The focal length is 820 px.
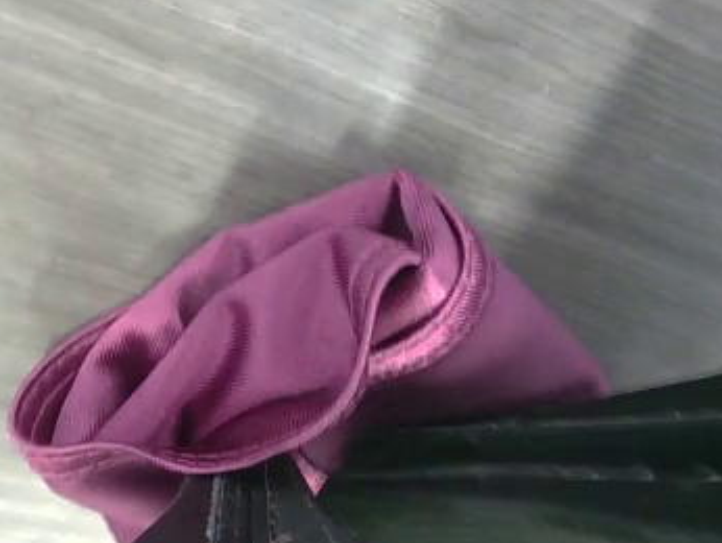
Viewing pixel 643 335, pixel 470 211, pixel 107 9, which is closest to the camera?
pixel 107 9

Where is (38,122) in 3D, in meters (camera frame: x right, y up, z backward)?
(-0.048, 0.022, -0.121)

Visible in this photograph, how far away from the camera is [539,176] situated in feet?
0.488

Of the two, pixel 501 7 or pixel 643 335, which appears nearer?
pixel 501 7

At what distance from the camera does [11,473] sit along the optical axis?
141 mm

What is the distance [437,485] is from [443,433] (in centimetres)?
1.5

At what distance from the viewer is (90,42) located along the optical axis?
0.393ft

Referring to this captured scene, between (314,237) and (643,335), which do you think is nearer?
(314,237)

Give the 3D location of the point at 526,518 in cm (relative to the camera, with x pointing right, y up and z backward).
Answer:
(2.3, -3.5, -11.5)

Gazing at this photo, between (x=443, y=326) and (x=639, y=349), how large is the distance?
57mm

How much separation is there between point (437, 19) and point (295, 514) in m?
0.079

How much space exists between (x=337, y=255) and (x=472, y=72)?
38 mm

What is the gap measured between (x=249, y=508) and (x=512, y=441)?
48 millimetres

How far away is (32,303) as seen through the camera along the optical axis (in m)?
0.131

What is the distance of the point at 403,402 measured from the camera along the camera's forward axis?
142mm

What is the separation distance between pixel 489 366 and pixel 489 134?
3.9 centimetres

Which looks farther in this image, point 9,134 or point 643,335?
point 643,335

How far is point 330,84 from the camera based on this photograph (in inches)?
5.21

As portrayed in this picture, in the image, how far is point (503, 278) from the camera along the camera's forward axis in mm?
143

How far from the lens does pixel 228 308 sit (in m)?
0.126

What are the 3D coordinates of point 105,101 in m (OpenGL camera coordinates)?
(-0.039, 0.026, -0.123)

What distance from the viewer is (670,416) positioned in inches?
5.05

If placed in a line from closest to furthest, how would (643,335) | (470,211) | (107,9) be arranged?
(107,9) < (470,211) < (643,335)
